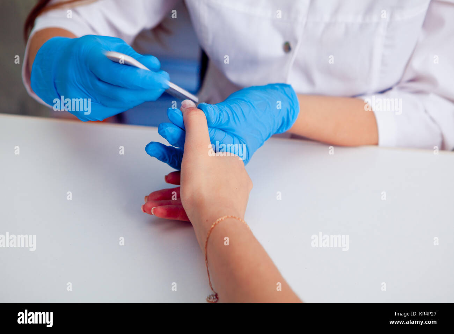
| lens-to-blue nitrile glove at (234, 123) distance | 501 millimetres. |
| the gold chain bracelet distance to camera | 399 millimetres. |
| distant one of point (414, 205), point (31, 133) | Point (31, 133). |
